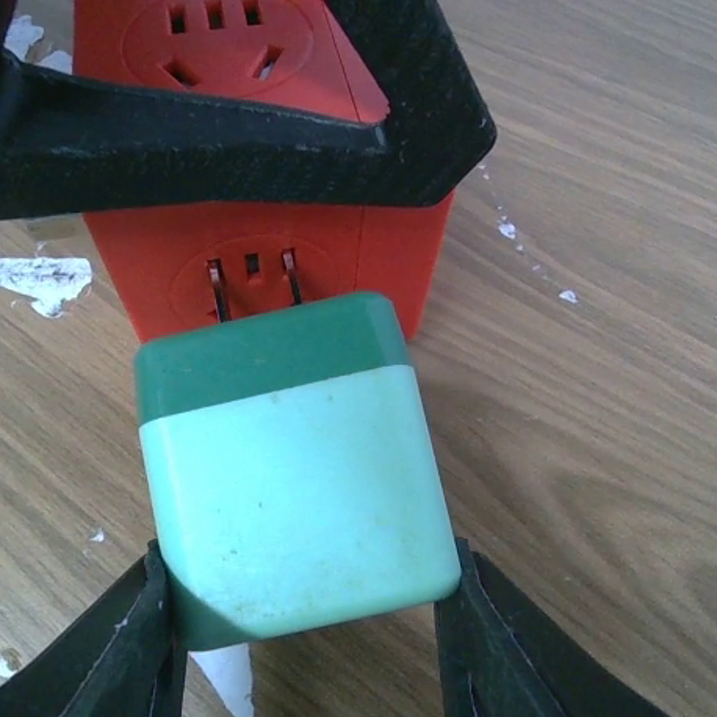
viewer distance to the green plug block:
8.1 centimetres
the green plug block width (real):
3.8 centimetres
